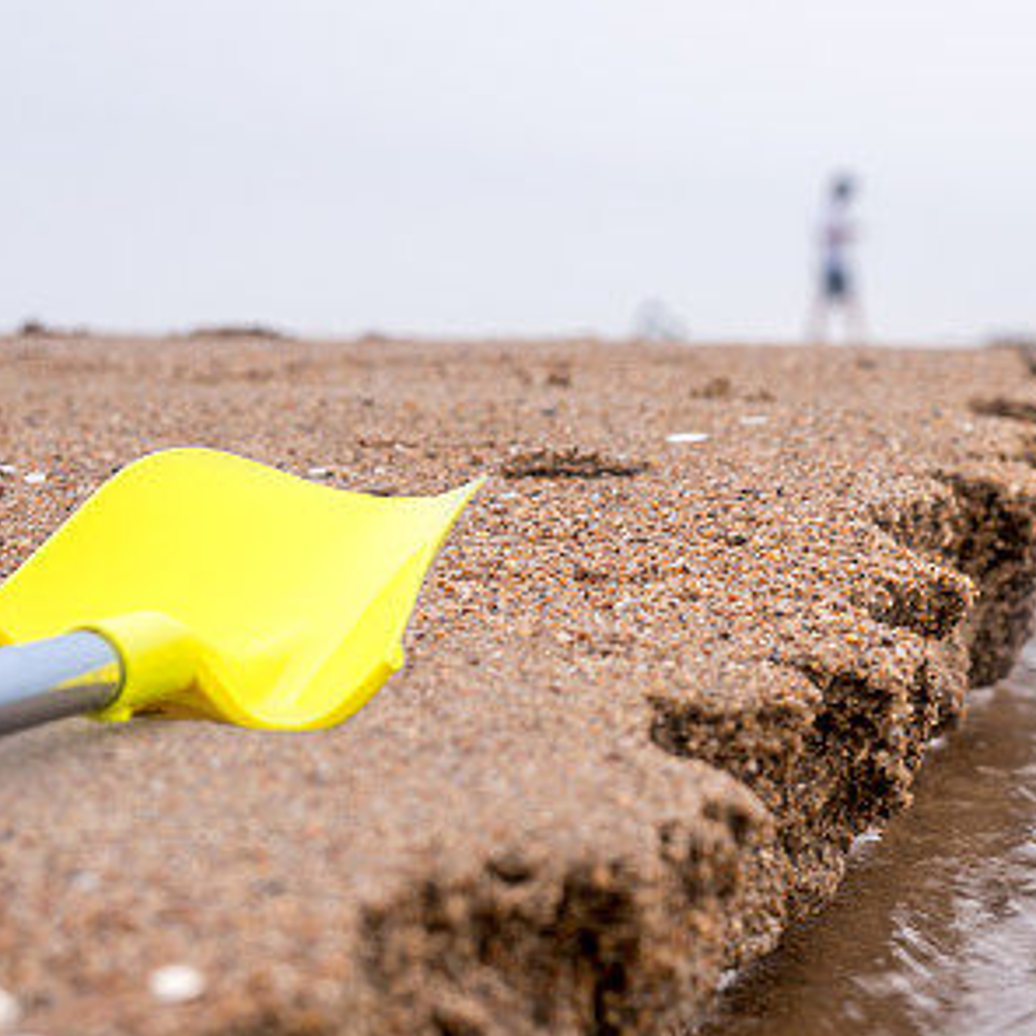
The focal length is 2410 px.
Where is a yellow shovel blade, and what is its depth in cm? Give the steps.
Pixel: (232, 586)
Endpoints: (1, 586), (418, 589)
Apparent size = √((418 − 1)² + (589 − 586)²) = 417 px
Physical size ≈ 13.7 cm
Depth = focal length × physical size ÷ apparent size = 2410 × 13.7 ÷ 417 = 79.2 cm
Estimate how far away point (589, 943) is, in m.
0.64
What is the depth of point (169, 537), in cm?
80.7
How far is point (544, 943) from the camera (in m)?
0.63
